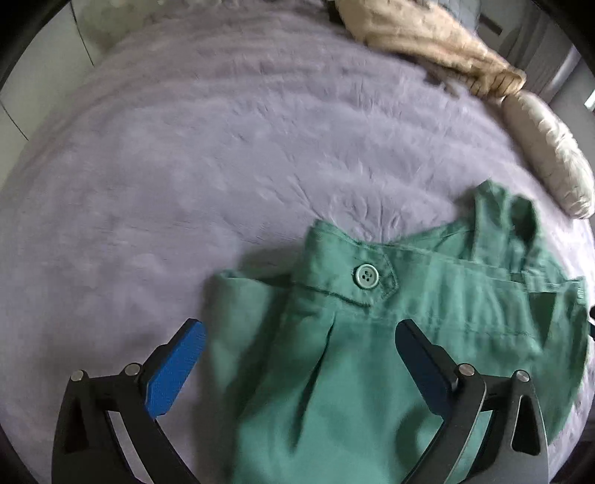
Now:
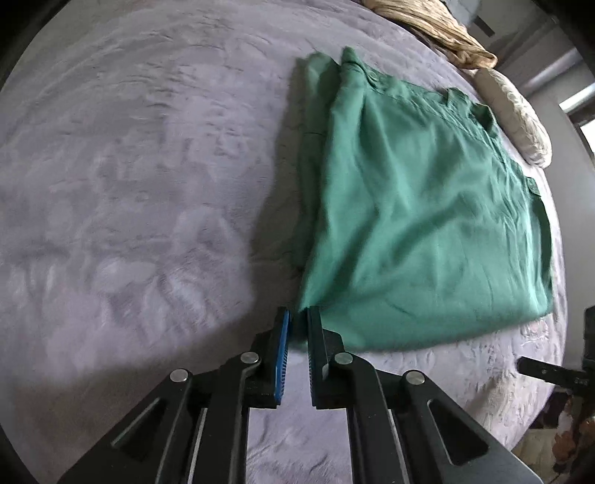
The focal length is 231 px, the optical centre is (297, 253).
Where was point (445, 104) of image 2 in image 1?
[469, 256]
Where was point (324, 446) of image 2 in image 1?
out of view
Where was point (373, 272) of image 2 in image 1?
out of view
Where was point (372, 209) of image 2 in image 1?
out of view
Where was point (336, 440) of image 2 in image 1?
out of view
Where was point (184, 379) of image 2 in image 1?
on the gripper
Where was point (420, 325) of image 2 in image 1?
out of view
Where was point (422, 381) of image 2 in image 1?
on the gripper
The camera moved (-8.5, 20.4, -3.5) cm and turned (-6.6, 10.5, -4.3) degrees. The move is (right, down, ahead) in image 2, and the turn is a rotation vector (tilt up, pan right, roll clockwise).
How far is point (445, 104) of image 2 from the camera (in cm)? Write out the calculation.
Same point in image 1: (469, 256)
Lens distortion: too large to triangulate
Depth by eye ≈ 22.5 cm
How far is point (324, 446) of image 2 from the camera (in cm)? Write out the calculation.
Same point in image 1: out of view, so can't triangulate
Depth by eye ≈ 9.8 cm
